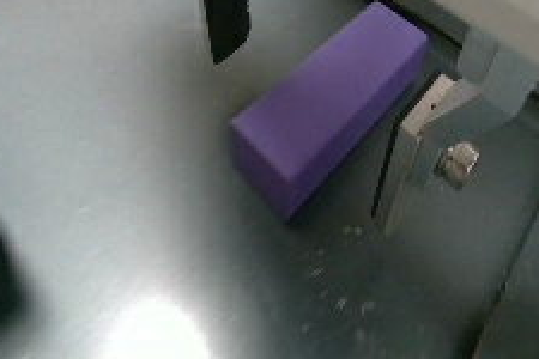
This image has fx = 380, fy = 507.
1. How long is the block at x=291, y=140, as best you can tell in centimetres? Just the number.
10.0
2. Tell me the distance between the camera and the block at x=291, y=140. (Unit: centimetres) Just the number.
14.2
